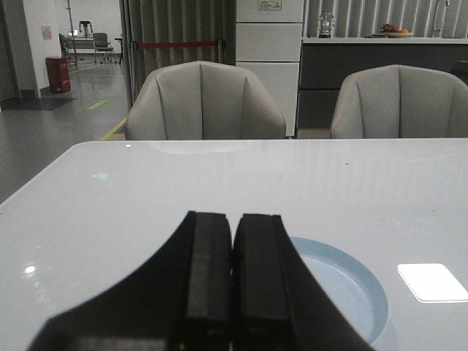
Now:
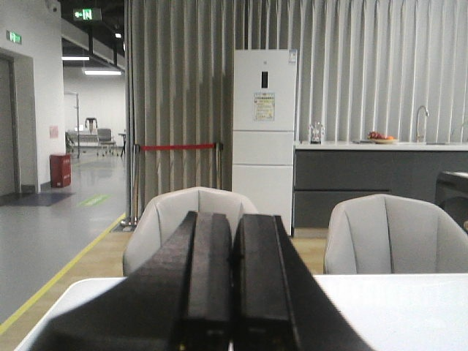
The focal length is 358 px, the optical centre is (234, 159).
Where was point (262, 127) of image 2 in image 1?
[268, 19]
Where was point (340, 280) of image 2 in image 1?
[346, 144]
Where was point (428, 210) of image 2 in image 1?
[444, 80]
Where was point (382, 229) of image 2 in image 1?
[393, 99]
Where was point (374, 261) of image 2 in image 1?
[381, 132]
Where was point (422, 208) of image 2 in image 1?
[438, 76]
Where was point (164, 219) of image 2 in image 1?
[164, 91]
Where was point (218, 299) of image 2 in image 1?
on the gripper
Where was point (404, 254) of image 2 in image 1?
[414, 125]
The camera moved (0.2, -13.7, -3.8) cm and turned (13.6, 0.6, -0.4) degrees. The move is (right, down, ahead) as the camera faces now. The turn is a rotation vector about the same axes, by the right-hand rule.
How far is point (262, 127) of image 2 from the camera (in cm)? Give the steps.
In image 1: (268, 19)
Lens distortion: small
Without the rotation = (268, 19) rotated by (-13.6, -0.6, 0.4) degrees = (263, 111)
Disparity in y = 111 − 127 = -16 px
Pixels from centre = 111 − 159 = -48 px
Depth = (focal length × move down − pixels from centre × move ahead) ÷ disparity = (358 × (-13.7) − (-48) × (-3.8)) ÷ (-16) = (-4904.6 − 182.4) ÷ (-16) = -5087 ÷ (-16) = 317.9 cm
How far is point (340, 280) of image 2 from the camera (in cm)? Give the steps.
In image 1: (346, 144)
Lens distortion: small
Without the rotation = (346, 144) rotated by (-13.6, -0.6, 0.4) degrees = (344, 231)
Disparity in y = 231 − 280 = -49 px
Pixels from centre = 231 − 159 = 72 px
Depth = (focal length × move down − pixels from centre × move ahead) ÷ disparity = (358 × (-13.7) − 72 × (-3.8)) ÷ (-49) = (-4904.6 − (-273.6)) ÷ (-49) = -4631 ÷ (-49) = 94.5 cm
